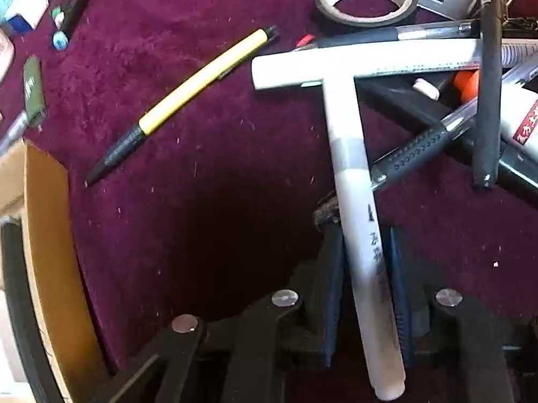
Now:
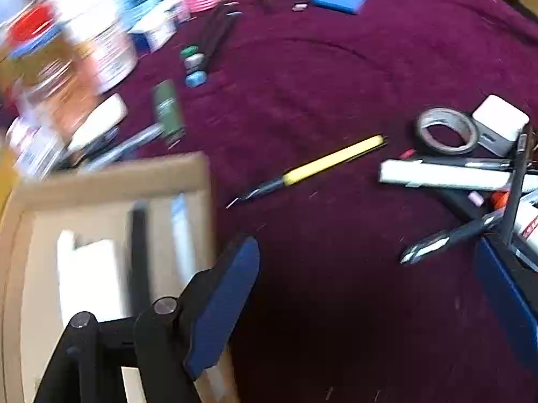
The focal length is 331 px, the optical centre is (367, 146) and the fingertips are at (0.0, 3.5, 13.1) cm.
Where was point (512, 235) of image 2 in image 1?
[500, 140]
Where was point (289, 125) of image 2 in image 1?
[150, 54]
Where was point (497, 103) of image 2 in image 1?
out of view
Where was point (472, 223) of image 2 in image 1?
[427, 134]
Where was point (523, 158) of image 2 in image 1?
[492, 13]
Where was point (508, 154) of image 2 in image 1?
[468, 14]
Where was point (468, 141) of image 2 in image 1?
[401, 4]
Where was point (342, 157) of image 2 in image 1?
[213, 74]
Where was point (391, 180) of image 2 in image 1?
[275, 85]
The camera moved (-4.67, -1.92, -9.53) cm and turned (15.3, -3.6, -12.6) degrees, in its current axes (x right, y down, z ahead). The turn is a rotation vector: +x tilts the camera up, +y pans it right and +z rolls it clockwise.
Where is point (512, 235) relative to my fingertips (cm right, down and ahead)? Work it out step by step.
Match in image 1: (500, 140)
Lens distortion: too large to triangulate
Depth by eye ≈ 20.4 cm
Right of the camera ≈ 9.9 cm
Down from the camera ≈ 6.0 cm
From the fingertips = (right, down, depth) − fingertips = (9.9, 6.0, 20.4) − (0.0, 3.5, 13.1) = (9.9, 2.5, 7.3) cm
Would the fingertips close on that exact spot? no
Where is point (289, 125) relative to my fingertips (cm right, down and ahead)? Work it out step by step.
Match in image 1: (150, 54)
Lens distortion: too large to triangulate
Depth by eye ≈ 29.0 cm
Right of the camera ≈ -7.0 cm
Down from the camera ≈ -1.9 cm
From the fingertips = (right, down, depth) − fingertips = (-7.0, -1.9, 29.0) − (0.0, 3.5, 13.1) = (-7.0, -5.4, 15.9) cm
Would the fingertips close on that exact spot? no
